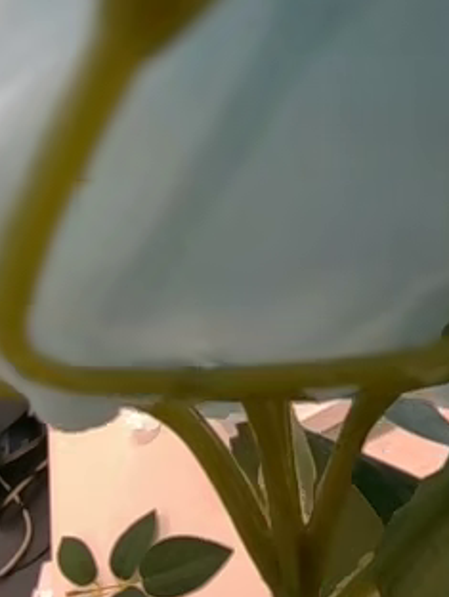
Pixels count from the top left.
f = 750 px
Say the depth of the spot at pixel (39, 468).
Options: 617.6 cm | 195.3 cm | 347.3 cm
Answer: 195.3 cm
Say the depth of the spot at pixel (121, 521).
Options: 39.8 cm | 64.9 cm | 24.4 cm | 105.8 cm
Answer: 64.9 cm
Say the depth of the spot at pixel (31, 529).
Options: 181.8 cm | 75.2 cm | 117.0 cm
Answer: 181.8 cm
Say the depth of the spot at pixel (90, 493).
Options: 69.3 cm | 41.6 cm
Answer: 69.3 cm
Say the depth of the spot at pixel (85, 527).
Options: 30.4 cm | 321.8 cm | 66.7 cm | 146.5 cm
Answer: 66.7 cm
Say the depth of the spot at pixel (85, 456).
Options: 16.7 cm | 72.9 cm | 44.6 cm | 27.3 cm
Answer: 72.9 cm
